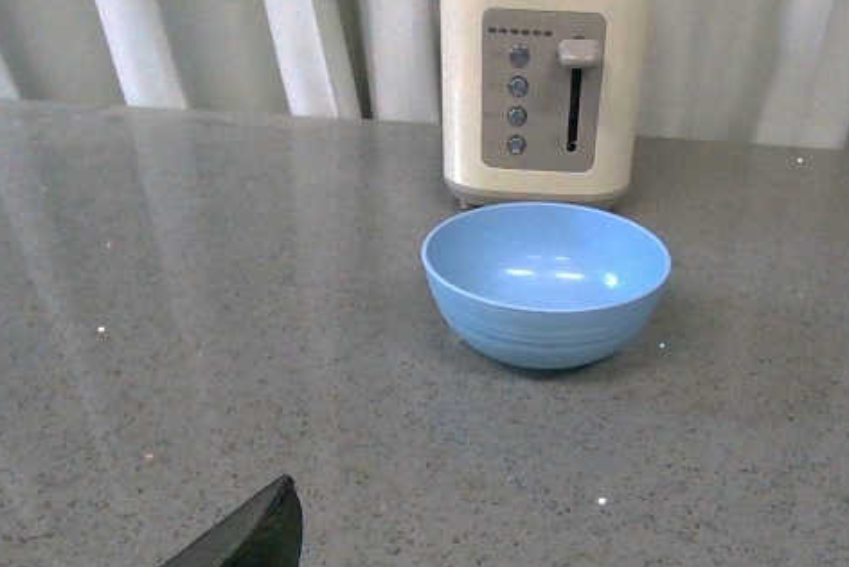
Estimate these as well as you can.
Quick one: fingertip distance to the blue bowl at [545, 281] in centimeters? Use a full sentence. The separation between the fingertips and the blue bowl at [545, 281] measures 36.2 cm.
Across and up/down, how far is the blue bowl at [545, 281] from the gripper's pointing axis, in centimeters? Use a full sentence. The sideways and vertical offset from the gripper's axis to the blue bowl at [545, 281] is 0.4 cm right and 12.1 cm down.
